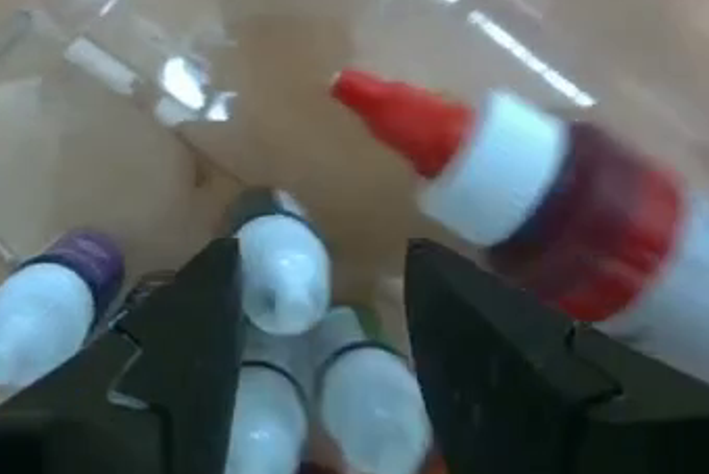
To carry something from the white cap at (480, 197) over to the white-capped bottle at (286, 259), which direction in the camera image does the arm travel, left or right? Left
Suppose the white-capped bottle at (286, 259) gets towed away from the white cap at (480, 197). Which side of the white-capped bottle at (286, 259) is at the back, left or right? Right
